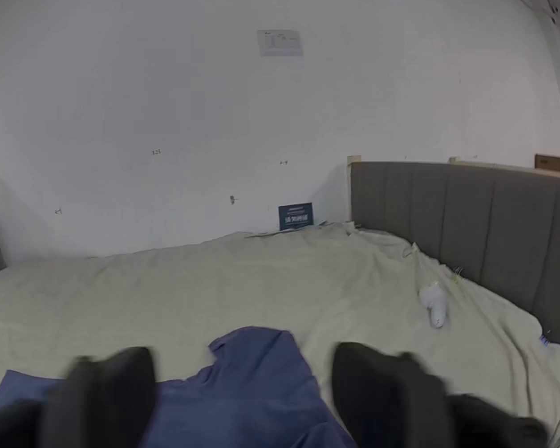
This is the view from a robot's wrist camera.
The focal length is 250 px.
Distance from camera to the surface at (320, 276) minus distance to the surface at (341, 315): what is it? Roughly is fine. Looks like 7 inches.
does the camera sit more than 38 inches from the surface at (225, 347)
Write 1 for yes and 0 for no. 0
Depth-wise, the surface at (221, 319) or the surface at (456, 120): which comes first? The surface at (221, 319) is closer.
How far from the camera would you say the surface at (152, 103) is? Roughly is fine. It's 40 inches away.
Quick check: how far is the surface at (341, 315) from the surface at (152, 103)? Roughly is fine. Approximately 47 inches.
